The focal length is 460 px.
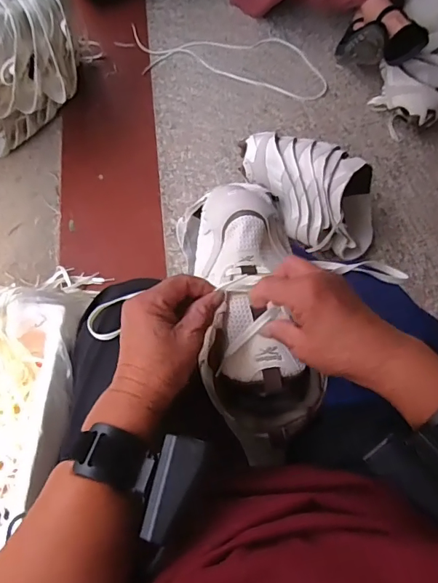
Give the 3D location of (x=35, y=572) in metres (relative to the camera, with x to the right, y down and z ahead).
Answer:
(-0.105, 0.161, 0.260)

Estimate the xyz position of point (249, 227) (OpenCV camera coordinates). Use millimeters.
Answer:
(31, -65, 463)

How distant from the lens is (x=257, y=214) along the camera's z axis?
0.473 metres

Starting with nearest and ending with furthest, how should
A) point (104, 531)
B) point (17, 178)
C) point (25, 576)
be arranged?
1. point (25, 576)
2. point (104, 531)
3. point (17, 178)

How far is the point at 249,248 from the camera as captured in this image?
45.9cm

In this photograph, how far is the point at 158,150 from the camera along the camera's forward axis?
104.3cm

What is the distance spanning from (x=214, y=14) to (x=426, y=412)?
1.255 m

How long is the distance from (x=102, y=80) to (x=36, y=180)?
0.313 m

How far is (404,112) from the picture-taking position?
107.9 centimetres

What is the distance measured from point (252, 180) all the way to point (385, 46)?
46.3 centimetres

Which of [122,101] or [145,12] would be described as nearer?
[122,101]

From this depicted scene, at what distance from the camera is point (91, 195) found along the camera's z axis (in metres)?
0.981

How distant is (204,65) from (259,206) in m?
0.841

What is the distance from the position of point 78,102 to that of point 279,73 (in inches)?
19.92

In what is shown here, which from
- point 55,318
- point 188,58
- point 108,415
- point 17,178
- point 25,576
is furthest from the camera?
point 188,58

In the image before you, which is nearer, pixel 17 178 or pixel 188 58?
pixel 17 178

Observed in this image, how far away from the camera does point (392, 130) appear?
1118 mm

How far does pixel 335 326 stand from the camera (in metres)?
0.334

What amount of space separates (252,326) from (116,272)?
0.548 meters

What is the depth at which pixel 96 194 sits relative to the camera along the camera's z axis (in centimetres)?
98.5

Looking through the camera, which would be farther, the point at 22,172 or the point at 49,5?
the point at 22,172

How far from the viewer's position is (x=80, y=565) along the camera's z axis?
26.9 centimetres

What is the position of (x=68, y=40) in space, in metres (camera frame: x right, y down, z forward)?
(-0.284, -0.475, 0.861)
